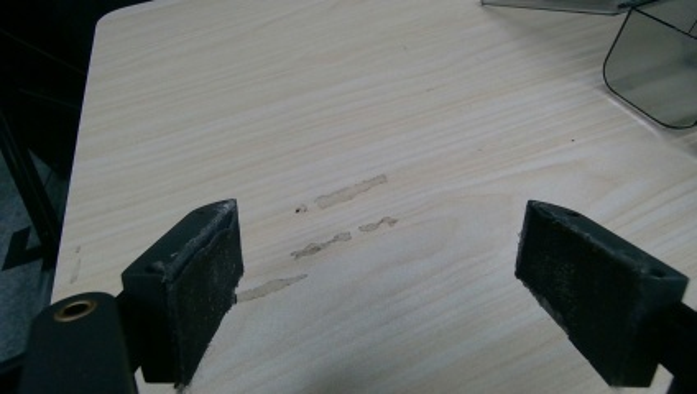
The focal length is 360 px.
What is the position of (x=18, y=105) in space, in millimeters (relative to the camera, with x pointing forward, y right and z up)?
(995, -923, 255)

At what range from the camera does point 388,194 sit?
183mm

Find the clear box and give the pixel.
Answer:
(656, 74)

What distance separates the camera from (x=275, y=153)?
208mm

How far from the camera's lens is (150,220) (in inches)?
7.30

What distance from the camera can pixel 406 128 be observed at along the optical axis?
21.1 centimetres

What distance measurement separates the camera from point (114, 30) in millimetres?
319

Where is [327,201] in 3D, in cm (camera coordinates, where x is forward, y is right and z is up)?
(18.4, -1.0, -0.2)

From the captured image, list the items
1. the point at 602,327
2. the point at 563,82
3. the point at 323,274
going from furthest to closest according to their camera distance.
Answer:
1. the point at 563,82
2. the point at 323,274
3. the point at 602,327

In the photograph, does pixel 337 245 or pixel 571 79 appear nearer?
pixel 337 245

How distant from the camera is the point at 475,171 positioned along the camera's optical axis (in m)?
0.188

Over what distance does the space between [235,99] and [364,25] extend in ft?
0.407

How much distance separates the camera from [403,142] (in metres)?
0.205

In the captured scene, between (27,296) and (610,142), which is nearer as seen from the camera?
(610,142)

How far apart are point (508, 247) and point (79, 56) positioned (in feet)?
4.432

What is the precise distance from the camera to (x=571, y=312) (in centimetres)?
8.1

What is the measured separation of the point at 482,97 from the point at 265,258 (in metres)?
0.163

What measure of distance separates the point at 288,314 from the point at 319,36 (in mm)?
222
